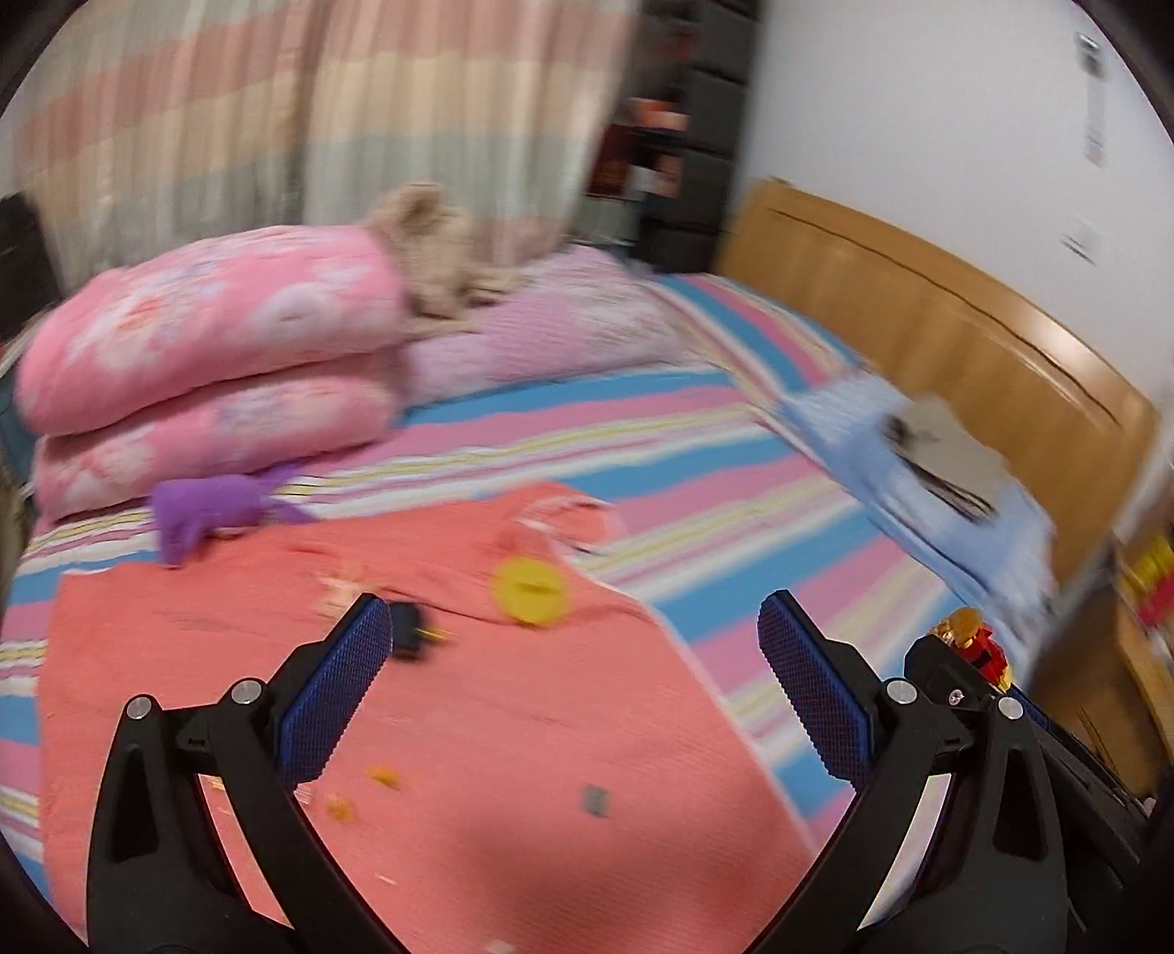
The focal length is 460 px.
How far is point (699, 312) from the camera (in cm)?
111.2
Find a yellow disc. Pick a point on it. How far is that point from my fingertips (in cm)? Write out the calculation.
Where the fingertips would meet: pixel (579, 590), depth: about 13.1 cm
Yellow disc: pixel (530, 591), depth: about 45.7 cm
Forward = object depth - fingertip depth = 45.7 - 13.1 = 32.6 cm
Right of the fingertips: about -5.1 cm
Down from the fingertips: about 8.9 cm
Distance = sqrt(forward^2 + right^2 + down^2) = sqrt(32.6^2 + (-5.1)^2 + 8.9^2) = 34.2 cm
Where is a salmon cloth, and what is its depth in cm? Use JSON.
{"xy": [514, 734], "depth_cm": 35.8}
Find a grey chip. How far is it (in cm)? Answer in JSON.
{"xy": [596, 800], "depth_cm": 31.6}
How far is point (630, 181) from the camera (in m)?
1.401
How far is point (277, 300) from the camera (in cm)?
44.8
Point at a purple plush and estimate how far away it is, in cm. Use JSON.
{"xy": [210, 511], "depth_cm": 41.6}
